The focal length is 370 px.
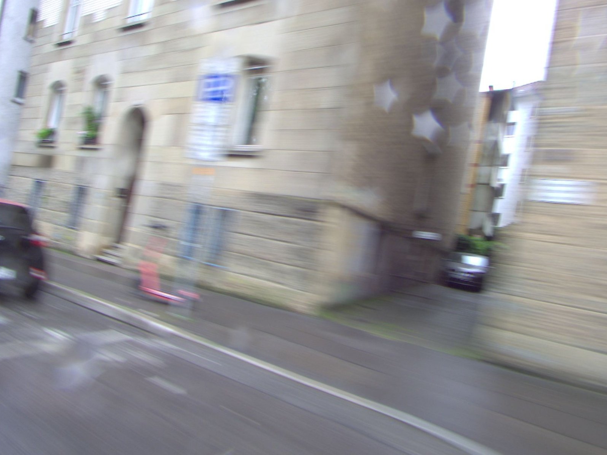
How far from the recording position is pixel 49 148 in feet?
39.4

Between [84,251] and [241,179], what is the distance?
5.56 m

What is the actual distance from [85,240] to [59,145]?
12.0 feet

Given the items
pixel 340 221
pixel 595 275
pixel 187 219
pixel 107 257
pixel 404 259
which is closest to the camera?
pixel 595 275

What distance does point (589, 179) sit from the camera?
4.81 meters

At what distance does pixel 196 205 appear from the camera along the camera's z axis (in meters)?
8.28

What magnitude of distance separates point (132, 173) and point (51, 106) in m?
4.94

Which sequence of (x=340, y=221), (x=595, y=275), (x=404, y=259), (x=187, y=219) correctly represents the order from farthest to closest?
(x=404, y=259) → (x=187, y=219) → (x=340, y=221) → (x=595, y=275)

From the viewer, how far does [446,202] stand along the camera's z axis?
15513mm

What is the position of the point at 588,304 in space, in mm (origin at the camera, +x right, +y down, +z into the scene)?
(3517, 915, 4634)

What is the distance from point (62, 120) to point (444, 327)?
12.5 metres

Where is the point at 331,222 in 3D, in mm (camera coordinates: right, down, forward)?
(515, -86, 6973)

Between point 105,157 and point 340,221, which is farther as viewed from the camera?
point 105,157

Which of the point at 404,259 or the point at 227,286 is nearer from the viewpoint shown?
the point at 227,286

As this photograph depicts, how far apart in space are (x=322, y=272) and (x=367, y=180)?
2.51 metres

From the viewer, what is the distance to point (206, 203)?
821 cm

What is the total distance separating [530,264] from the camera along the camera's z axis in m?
5.00

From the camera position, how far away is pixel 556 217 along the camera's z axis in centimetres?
492

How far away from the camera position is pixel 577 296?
469cm

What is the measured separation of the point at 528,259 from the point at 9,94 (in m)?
19.4

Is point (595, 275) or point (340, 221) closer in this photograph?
point (595, 275)

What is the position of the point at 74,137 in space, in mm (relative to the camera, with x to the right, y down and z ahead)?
(-6980, -2625, 11390)

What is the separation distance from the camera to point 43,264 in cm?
567
